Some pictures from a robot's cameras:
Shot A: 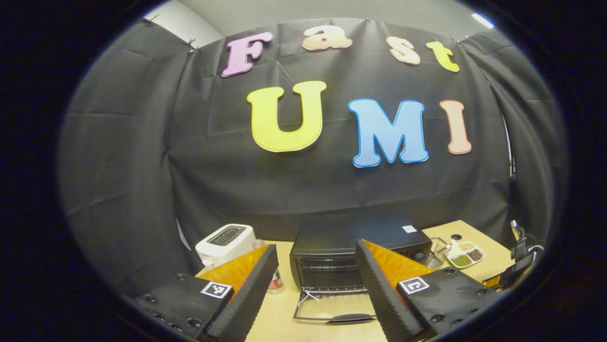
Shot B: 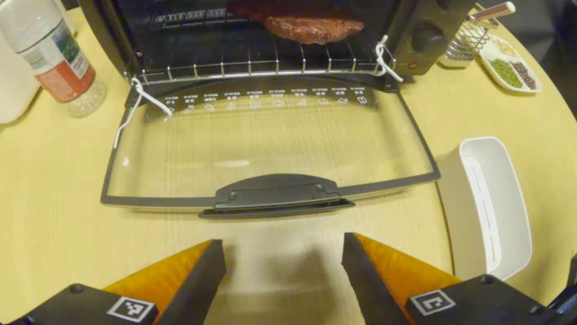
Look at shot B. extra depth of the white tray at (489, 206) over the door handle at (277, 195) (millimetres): 42
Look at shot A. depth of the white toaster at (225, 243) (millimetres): 449
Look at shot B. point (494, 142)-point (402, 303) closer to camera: point (402, 303)
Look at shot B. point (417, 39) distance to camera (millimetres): 196
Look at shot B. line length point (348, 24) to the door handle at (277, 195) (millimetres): 185
